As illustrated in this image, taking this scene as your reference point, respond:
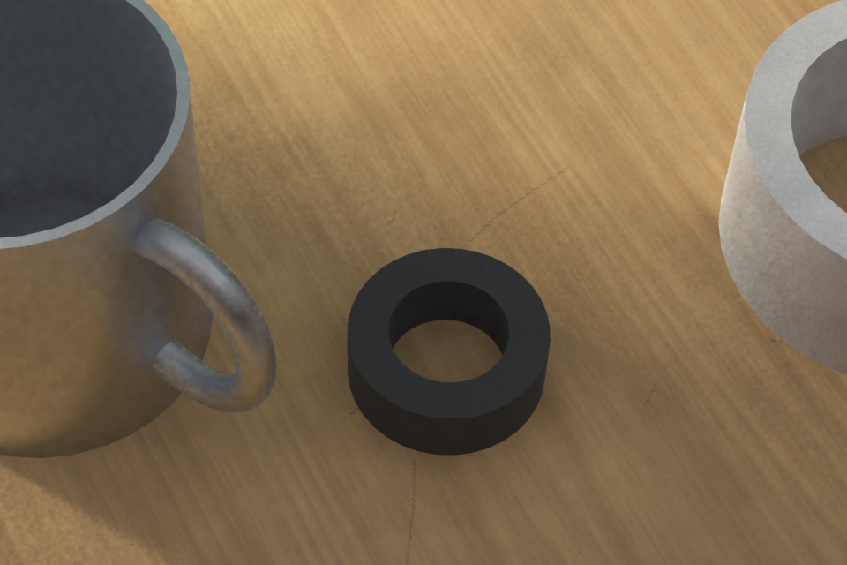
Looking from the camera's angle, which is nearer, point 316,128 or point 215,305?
point 215,305

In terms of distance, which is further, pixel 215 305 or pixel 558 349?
pixel 558 349

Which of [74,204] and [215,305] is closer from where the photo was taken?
[215,305]

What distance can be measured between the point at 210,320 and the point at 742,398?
0.146 m

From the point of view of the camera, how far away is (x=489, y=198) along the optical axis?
0.599 m

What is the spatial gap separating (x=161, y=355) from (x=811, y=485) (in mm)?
173

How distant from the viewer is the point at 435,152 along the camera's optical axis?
60.8cm

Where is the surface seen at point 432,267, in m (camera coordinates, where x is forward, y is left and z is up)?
(0.561, -0.002, 0.004)

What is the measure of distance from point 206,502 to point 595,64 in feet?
0.608

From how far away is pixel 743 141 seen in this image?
0.557 m

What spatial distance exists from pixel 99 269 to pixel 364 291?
9.1cm

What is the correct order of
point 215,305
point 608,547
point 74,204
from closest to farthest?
point 215,305
point 608,547
point 74,204

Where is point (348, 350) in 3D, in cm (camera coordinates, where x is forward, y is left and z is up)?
(54.8, 2.0, -1.8)

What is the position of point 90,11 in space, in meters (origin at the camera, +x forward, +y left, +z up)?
(0.525, 0.084, 0.068)

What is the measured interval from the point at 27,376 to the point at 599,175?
0.599 feet

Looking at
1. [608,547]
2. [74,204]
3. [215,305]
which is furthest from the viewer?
[74,204]

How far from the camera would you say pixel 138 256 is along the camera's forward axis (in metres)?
0.496

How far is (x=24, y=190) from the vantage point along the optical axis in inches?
23.22

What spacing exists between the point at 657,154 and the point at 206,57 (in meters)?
0.138

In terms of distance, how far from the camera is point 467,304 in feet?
1.859

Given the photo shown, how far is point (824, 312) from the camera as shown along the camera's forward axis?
1.811 feet

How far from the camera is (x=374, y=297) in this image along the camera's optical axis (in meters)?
0.555

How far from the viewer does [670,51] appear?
2.073 feet
